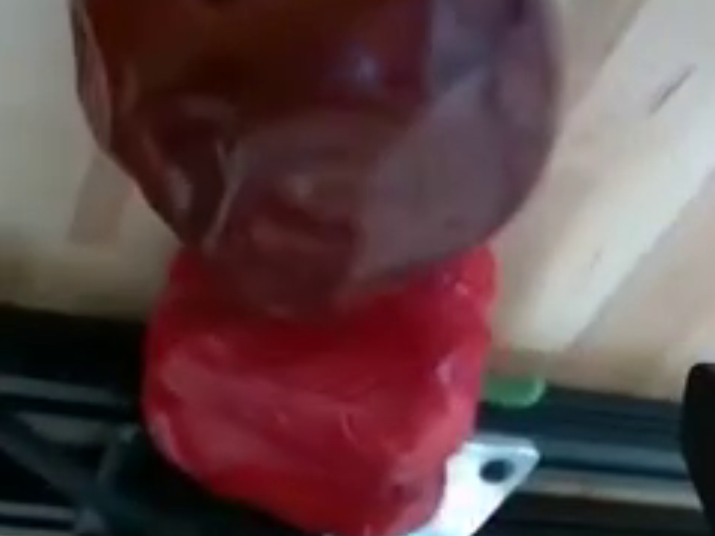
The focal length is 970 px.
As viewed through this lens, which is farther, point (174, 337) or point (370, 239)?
point (174, 337)

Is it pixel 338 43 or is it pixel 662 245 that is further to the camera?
pixel 662 245

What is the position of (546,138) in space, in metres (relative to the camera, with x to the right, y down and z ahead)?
(0.026, -0.018, 0.140)

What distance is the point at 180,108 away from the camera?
126 millimetres

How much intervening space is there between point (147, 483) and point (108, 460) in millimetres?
11

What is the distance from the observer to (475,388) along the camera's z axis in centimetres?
19.9

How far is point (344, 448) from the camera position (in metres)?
0.196

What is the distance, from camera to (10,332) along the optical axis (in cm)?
22.9

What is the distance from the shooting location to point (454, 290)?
0.648 feet

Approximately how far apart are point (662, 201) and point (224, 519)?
5.15 inches

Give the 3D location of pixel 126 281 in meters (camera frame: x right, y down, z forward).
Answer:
(-0.057, 0.003, 0.233)

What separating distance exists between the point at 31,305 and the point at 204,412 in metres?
0.063

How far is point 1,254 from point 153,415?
0.178ft

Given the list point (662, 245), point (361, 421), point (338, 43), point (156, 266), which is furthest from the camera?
point (662, 245)

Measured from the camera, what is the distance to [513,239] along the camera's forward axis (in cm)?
24.6

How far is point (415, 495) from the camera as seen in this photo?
20.4cm

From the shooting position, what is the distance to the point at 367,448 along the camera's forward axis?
7.63 inches

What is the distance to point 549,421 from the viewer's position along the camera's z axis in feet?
0.929

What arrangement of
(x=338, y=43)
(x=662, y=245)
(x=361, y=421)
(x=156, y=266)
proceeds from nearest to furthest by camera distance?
(x=338, y=43) < (x=361, y=421) < (x=156, y=266) < (x=662, y=245)

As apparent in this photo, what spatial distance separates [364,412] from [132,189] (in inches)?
2.89

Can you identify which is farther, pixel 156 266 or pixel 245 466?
pixel 156 266

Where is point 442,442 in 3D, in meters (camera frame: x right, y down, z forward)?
(0.016, 0.035, 0.196)

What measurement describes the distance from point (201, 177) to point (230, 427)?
0.084m
